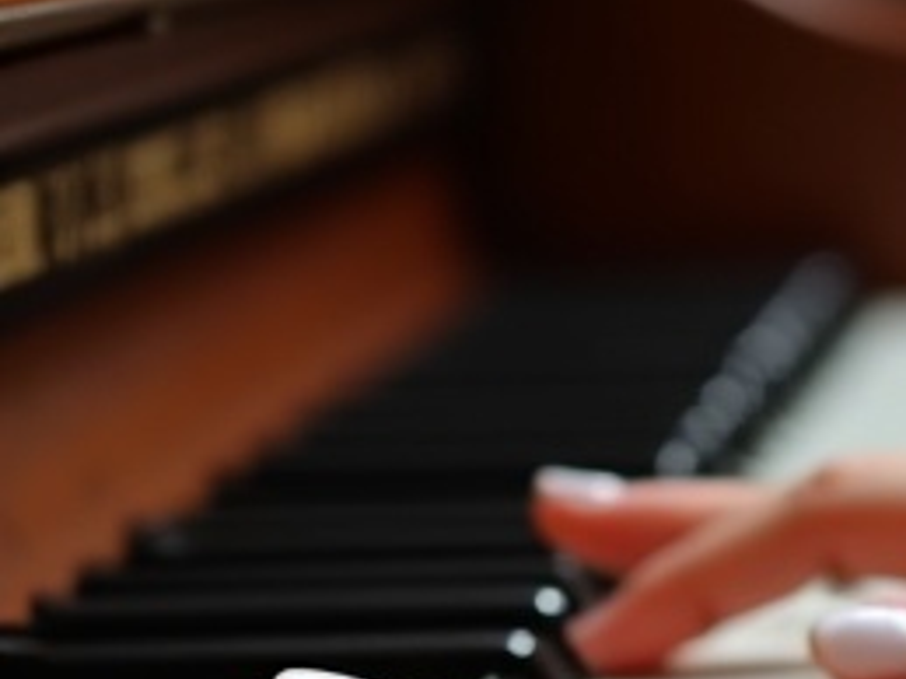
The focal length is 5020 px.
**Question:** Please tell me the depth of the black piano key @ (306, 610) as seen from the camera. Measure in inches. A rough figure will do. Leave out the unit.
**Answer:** 24

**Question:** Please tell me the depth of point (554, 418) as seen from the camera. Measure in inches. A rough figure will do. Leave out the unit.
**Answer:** 29

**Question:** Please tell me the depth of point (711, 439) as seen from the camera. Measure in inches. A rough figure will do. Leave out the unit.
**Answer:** 29

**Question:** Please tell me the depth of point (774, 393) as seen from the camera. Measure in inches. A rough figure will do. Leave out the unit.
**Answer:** 30

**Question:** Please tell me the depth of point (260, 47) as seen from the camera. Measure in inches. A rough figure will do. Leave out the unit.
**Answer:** 29

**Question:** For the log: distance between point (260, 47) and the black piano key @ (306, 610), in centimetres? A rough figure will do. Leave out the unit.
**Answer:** 14

